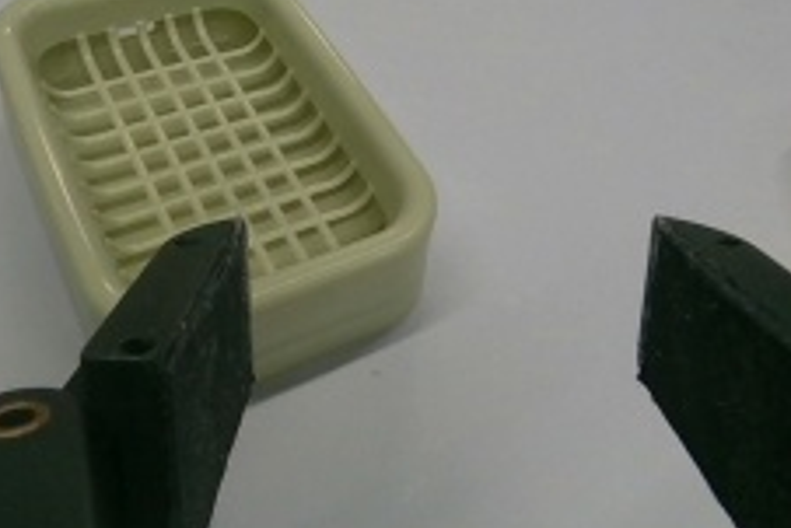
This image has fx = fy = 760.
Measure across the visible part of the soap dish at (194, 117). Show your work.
Physical span ≈ 8.2 cm
Opposite edges: (50, 223), (371, 103)
Span in the image = √((371 - 50)² + (223 - 103)²) = 343 px
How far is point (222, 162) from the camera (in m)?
0.199
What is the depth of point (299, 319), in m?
0.168
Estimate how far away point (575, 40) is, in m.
0.278
